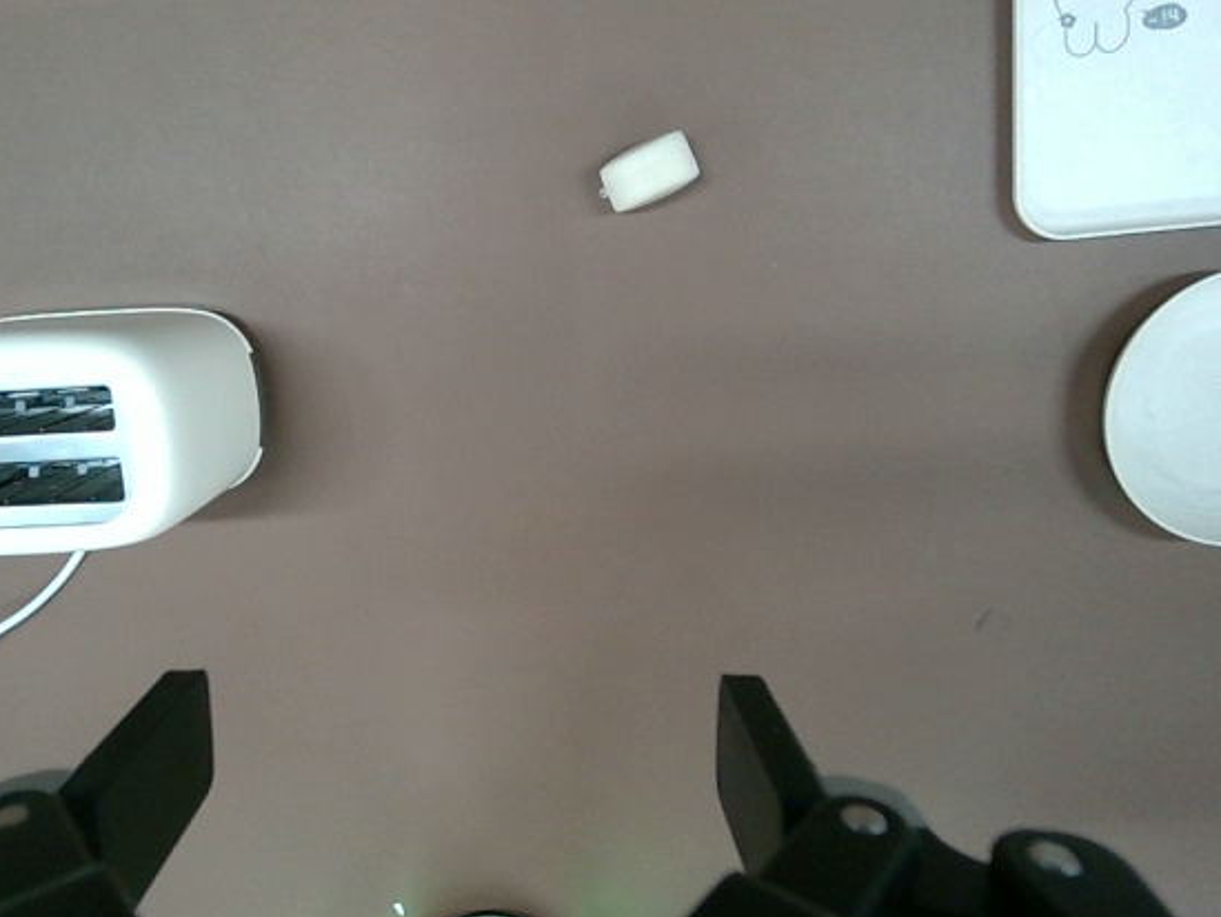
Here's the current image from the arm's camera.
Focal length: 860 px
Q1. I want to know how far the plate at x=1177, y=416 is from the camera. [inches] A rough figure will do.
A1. 24 inches from the camera.

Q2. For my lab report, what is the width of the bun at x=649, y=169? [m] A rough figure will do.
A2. I'd put it at 0.04 meters.

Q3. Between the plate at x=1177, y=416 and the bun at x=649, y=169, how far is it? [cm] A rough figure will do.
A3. Straight line: 42 centimeters.

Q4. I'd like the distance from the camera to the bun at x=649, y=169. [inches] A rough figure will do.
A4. That's 23 inches.

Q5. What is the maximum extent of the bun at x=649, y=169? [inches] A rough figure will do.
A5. It measures roughly 3 inches.

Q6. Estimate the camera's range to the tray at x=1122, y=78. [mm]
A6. 580 millimeters from the camera.

